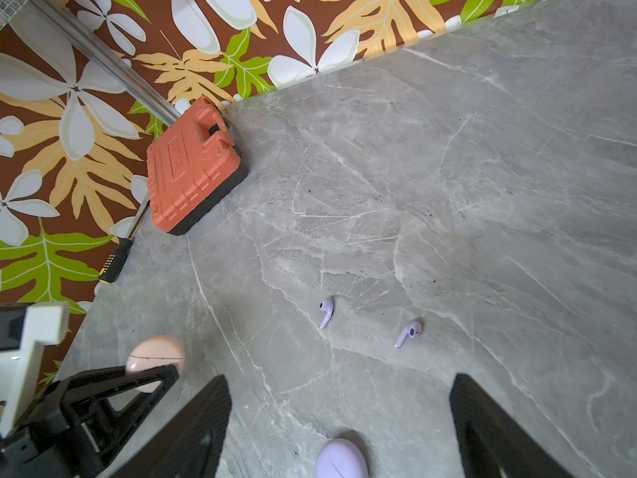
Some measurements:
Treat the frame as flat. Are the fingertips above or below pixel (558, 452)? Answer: Above.
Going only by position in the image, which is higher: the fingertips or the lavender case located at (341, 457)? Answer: The fingertips.
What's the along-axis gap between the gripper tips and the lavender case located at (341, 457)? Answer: ~0.068 meters.
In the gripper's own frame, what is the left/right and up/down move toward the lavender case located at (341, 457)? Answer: Right: 0.005 meters and down: 0.178 meters.
